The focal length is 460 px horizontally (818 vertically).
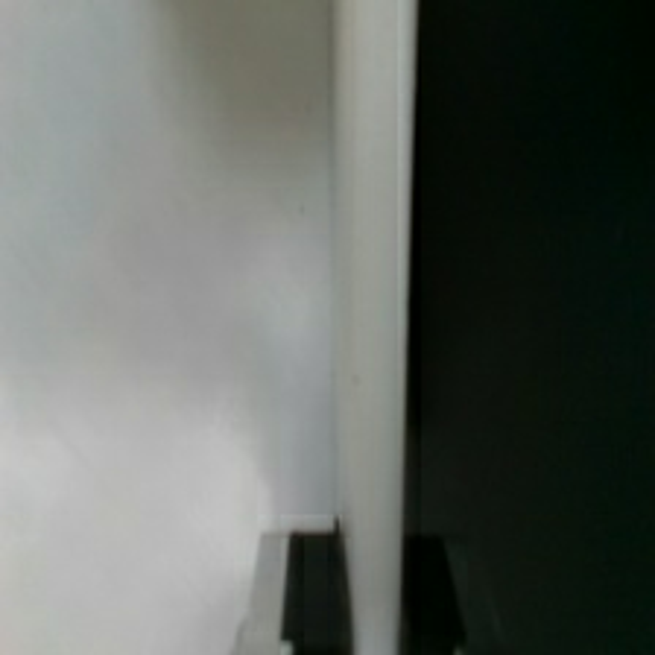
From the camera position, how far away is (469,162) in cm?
9.4
